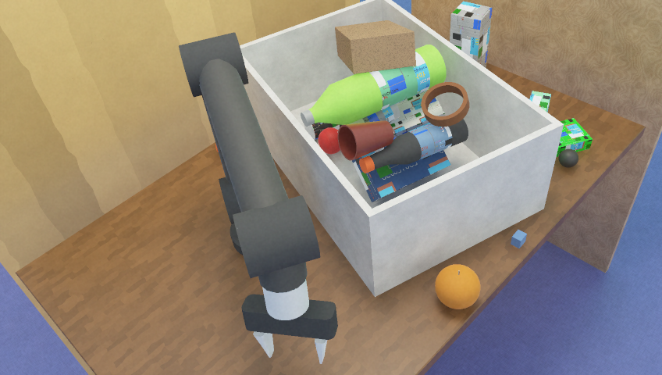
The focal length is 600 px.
Q1. How far into the scene is the cup at pixel (364, 137), counting from the camera? Roughly is fine. Tell me briefly.
A1. Depth: 112 cm.

Q2. What depth would a depth sensor at the camera report for the spot at (378, 2)? Roughly is fine. Tell me briefly.
A2. 144 cm, roughly.

Q3. Is the spot at (496, 80) or is the spot at (349, 1) the farther one from the camera? Tell me briefly.
A3. Probably the spot at (349, 1).

Q4. what's the real distance the spot at (378, 2) to the spot at (646, 316)
Roughly is fine. Tell me briefly.
A4. Roughly 117 cm in a straight line.

Q5. Which of the spot at (646, 316) and the spot at (146, 213) is at the greater distance from the camera? Tell me briefly.
A5. Looks like the spot at (646, 316).

Q6. How far would I have to move to get from the cup at pixel (364, 137) to the bottle at pixel (416, 145) in a straight line? Roughly is fine. Tell me briefly.
A6. About 12 cm.

Q7. How far does the camera sit from the bottle at pixel (416, 145)? Roughly is fine. Tell me briefly.
A7. Roughly 117 cm from the viewpoint.

Q8. Work out how far the spot at (397, 194) is from the camera's viewpoint. Roughly is fine. Tell me briefly.
A8. About 127 cm from the camera.

